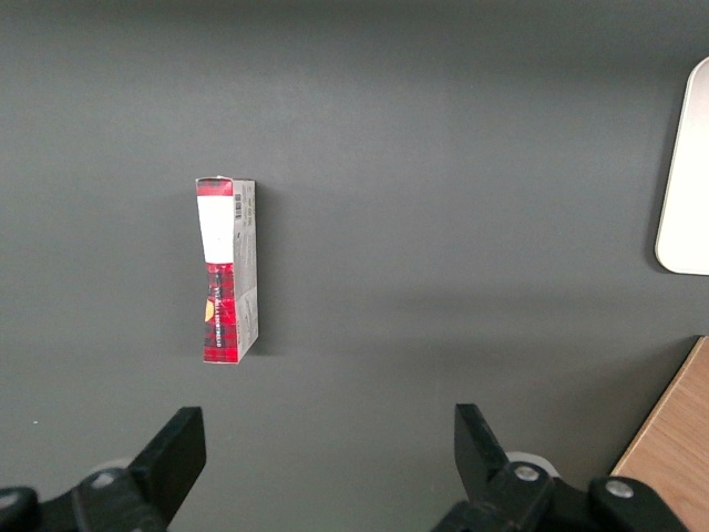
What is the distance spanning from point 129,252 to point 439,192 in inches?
15.65

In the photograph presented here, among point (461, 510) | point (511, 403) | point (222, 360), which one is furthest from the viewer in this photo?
point (511, 403)

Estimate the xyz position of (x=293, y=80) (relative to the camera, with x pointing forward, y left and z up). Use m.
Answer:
(0.502, 0.076, 0.224)

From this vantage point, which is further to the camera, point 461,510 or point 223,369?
point 223,369

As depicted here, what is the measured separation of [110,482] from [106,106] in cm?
53.6

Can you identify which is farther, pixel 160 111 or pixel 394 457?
pixel 394 457

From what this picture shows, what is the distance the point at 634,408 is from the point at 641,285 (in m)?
0.174

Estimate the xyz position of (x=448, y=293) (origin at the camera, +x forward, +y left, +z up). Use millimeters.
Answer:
(555, -117, -28)

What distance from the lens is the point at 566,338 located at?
56.5 centimetres

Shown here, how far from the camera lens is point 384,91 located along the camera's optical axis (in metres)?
0.503

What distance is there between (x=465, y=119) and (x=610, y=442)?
48.5 centimetres

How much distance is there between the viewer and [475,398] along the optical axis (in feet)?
1.998

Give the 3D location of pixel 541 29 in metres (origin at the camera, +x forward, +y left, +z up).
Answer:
(0.487, -0.210, 0.277)

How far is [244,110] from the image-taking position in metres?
0.508

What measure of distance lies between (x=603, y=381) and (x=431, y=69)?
0.462m

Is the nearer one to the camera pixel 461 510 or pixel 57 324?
pixel 461 510

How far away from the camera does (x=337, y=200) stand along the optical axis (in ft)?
1.742

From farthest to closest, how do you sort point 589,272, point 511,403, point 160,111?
point 511,403 → point 589,272 → point 160,111

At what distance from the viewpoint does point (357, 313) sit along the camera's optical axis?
561 mm

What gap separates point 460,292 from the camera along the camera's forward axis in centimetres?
55.4

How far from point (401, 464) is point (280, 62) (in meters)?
0.550

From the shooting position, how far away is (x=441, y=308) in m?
0.559

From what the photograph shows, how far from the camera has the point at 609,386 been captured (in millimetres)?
577
